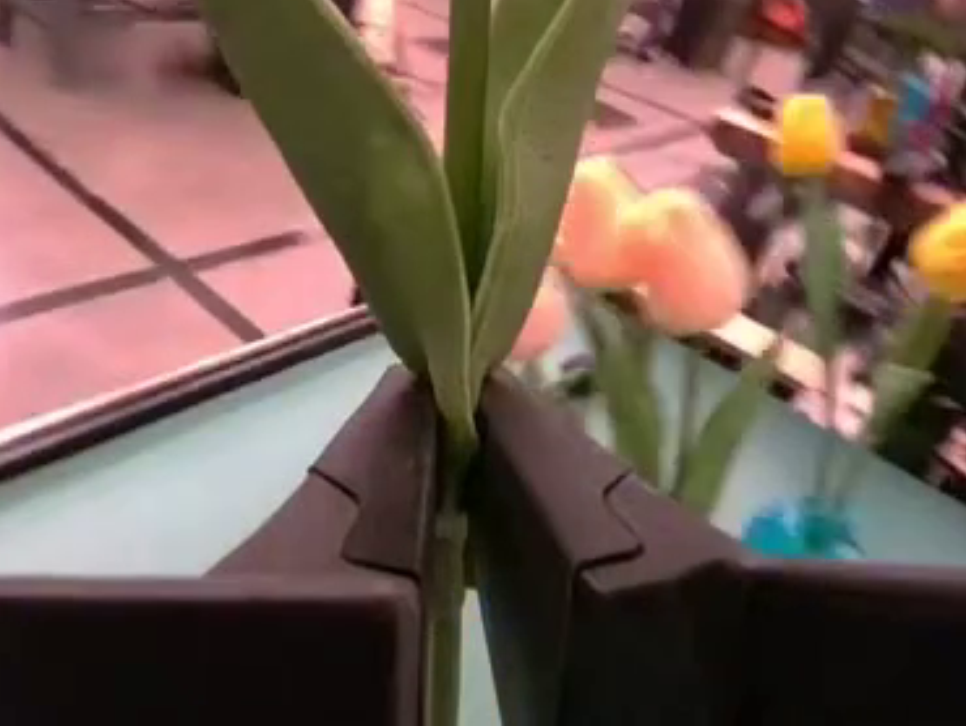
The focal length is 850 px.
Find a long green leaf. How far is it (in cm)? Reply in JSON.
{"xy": [351, 139], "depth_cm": 9.0}
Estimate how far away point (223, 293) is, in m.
2.39
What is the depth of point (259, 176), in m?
3.14
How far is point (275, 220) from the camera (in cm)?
284.9
